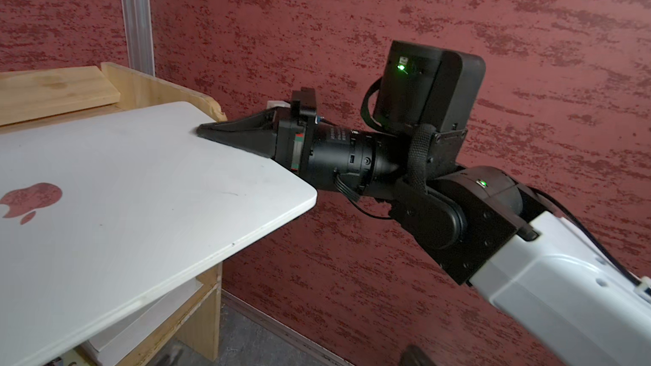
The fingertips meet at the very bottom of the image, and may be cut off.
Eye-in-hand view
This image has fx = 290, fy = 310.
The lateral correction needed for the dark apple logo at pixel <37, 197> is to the left.
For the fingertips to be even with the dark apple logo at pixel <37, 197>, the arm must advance 8.8 centimetres.
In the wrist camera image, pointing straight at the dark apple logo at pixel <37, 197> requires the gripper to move up.
